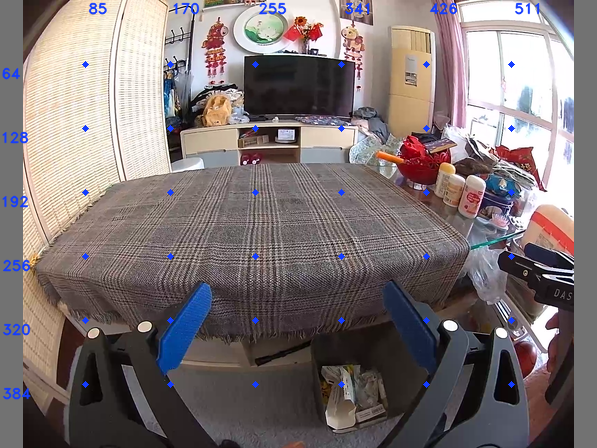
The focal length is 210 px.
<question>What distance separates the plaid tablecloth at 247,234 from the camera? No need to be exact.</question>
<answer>1 ft.</answer>
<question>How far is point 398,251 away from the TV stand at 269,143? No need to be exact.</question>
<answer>5 ft.</answer>
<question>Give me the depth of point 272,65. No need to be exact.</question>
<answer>5 ft.</answer>
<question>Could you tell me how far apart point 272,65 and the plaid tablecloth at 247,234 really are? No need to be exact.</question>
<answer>6 ft.</answer>
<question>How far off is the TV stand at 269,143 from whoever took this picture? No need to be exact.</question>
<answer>6 ft.</answer>
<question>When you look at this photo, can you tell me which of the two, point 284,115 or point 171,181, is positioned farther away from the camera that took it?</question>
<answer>Point 284,115.</answer>
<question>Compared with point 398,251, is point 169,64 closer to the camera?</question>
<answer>Nope.</answer>
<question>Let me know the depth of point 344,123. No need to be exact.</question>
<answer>5 ft.</answer>
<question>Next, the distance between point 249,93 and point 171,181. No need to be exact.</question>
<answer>5 ft.</answer>
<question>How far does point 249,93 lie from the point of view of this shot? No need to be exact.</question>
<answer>5 ft.</answer>
